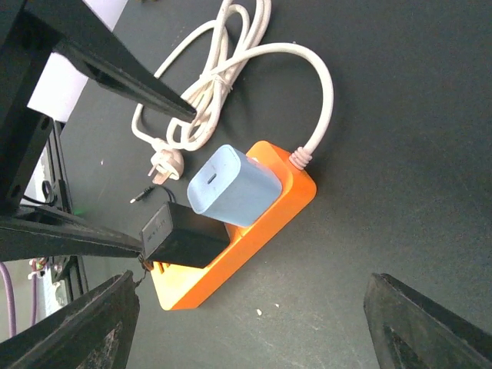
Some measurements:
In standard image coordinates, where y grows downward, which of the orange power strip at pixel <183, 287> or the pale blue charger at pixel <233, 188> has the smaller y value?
the pale blue charger
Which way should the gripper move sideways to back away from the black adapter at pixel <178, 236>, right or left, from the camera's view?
right
